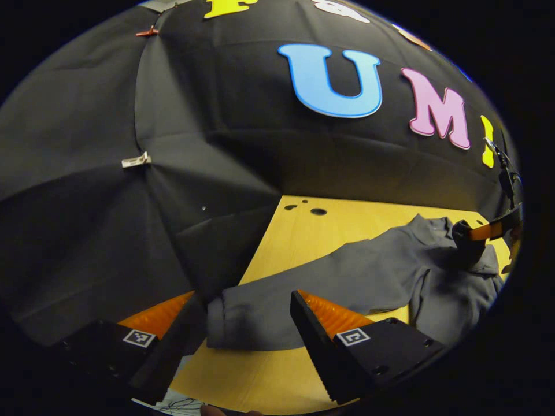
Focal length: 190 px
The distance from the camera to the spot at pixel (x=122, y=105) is 30.3 centimetres.
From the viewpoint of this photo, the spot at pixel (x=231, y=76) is 43.6 centimetres away.
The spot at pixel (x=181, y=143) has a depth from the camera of 49.7 centimetres.
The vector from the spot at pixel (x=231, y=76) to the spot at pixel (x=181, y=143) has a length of 30.5 centimetres.
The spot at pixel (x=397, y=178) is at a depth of 58.0 centimetres.
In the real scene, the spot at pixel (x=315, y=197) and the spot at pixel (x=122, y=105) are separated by 75.9 centimetres, point to point.
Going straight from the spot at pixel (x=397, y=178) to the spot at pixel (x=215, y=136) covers 67.0 centimetres.
